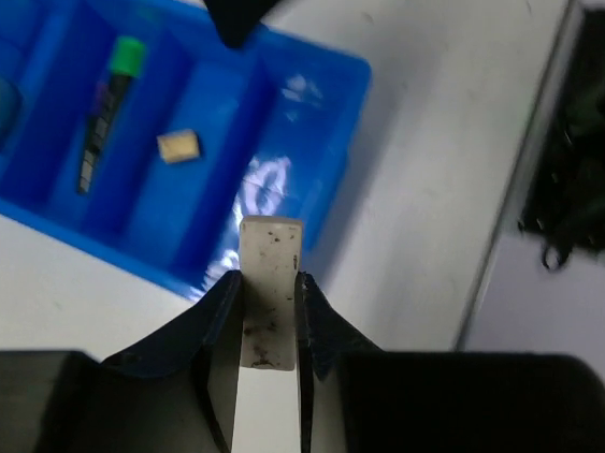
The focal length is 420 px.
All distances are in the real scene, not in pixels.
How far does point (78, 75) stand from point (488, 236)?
15.00 inches

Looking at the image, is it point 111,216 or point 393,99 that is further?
point 393,99

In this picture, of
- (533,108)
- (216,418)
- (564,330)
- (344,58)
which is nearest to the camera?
(216,418)

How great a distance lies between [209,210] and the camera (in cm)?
34.1

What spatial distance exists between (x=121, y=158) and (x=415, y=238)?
0.252 m

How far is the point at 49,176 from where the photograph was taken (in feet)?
1.227

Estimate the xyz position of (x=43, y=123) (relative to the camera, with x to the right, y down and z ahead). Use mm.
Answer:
(-220, -87, 348)

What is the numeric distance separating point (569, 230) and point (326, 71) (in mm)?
230

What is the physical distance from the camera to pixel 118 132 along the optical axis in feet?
1.061

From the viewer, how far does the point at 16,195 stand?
0.346 metres

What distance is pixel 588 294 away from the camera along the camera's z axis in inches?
13.52

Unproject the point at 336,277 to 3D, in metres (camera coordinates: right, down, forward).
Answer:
(0.029, 0.044, 0.362)

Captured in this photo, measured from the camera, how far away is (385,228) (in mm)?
364

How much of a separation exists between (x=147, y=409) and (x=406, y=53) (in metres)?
0.396

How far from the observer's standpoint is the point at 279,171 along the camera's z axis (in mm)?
373

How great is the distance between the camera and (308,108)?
37.5 cm

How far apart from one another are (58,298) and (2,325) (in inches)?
2.42

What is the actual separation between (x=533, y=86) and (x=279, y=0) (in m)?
0.266

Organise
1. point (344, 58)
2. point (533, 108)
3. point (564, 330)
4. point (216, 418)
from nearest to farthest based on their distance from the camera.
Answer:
1. point (216, 418)
2. point (344, 58)
3. point (564, 330)
4. point (533, 108)

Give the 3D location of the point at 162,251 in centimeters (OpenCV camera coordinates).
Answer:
(-12.4, 2.2, 36.9)

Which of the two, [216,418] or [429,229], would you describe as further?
[429,229]

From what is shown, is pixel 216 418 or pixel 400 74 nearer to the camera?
pixel 216 418

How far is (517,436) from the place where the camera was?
0.031m
